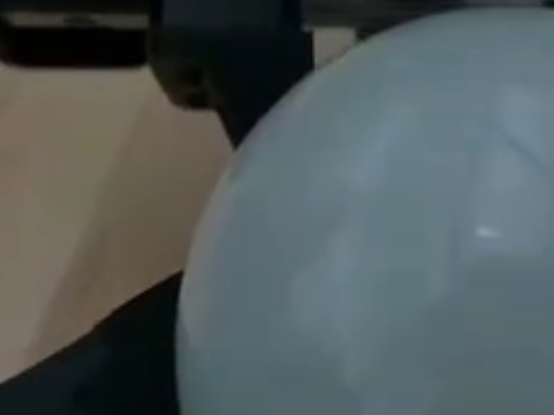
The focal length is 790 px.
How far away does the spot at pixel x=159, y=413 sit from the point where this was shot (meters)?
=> Approximately 0.069 m
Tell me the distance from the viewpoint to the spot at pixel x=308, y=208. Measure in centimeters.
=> Approximately 6.5 cm
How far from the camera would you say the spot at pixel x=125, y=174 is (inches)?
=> Approximately 9.6 in
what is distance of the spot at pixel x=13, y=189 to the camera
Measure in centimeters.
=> Approximately 24.6 cm
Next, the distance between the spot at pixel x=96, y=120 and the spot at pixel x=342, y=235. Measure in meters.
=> Approximately 0.203 m
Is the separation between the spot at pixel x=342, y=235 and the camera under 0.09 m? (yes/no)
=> Yes
